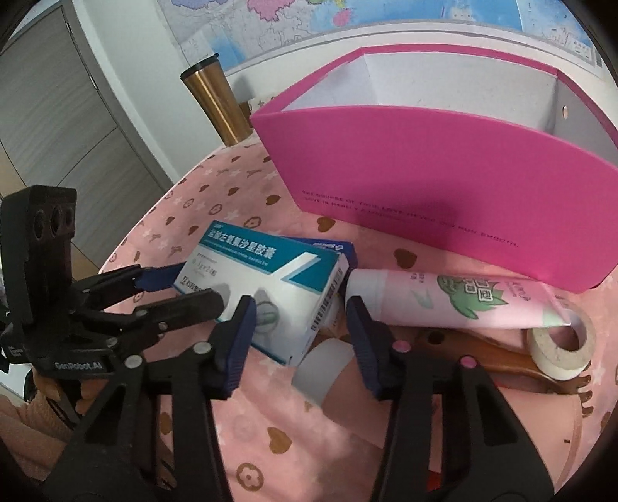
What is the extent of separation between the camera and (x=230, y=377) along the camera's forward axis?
0.069m

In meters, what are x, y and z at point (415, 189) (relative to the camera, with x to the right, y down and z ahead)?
(0.069, -0.031, 0.127)

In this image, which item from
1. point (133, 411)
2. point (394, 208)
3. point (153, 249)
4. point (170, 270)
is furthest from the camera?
point (153, 249)

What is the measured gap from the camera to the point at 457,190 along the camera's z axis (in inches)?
4.18

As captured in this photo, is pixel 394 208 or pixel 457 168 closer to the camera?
pixel 457 168

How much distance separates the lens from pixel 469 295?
9.9 centimetres

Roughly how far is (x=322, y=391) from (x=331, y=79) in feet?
0.935

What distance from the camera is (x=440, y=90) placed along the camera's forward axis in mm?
231

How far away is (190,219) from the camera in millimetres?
303

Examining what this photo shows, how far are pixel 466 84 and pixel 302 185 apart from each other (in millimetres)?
265

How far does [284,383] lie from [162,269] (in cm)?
12.8

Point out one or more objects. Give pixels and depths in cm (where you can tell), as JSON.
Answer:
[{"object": "tape roll", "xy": [559, 351]}, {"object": "open magenta box", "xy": [425, 181], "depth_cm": 11.7}, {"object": "salmon tube", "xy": [321, 371], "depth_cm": 10.4}, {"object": "copper tumbler", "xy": [216, 104], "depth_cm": 38.5}, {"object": "dark blue packet", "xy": [344, 247]}]

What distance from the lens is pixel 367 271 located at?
5.21 inches

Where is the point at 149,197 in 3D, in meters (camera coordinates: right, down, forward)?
(-0.882, -0.265, 1.180)

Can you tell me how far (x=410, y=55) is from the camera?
0.213 m

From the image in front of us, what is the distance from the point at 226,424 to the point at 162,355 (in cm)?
9.5

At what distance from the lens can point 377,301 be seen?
0.396ft

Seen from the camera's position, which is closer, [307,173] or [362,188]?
[362,188]
